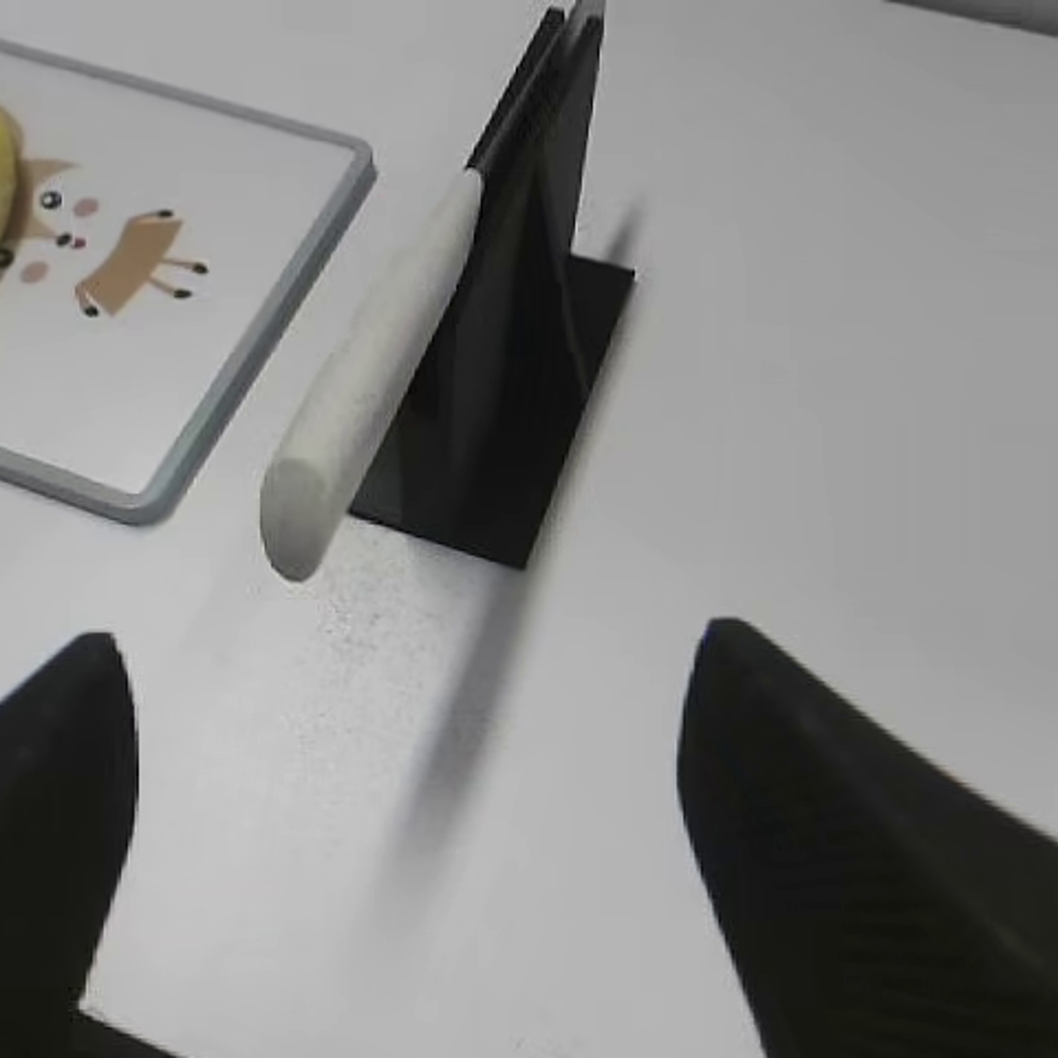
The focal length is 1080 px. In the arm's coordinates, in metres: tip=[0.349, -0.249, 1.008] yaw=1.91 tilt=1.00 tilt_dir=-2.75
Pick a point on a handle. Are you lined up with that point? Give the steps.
Handle: at (325, 452)
Spot straight below the gripper: (460, 1007)
Offset right in the picture ≈ -0.025 m
Offset up in the picture ≈ 0.096 m
Picture right, in the arm's axes = (cos(yaw), sin(yaw)) = (cos(1.91), sin(1.91)) = (-0.333, 0.943)
Picture up, in the arm's axes = (-sin(yaw), cos(yaw)) = (-0.943, -0.333)
Move = offset right × picture right + offset up × picture up = -0.025 × (-0.333, 0.943) + 0.096 × (-0.943, -0.333) = (-0.082, -0.056) m
Target = tip + move = (0.349, -0.249) + (-0.082, -0.056) = (0.267, -0.305) m
Length of the move = √((-0.082)² + (-0.056)²) = 0.099 m
Lined up (within 0.02 m)? 0.099 ≥ 0.02, so no
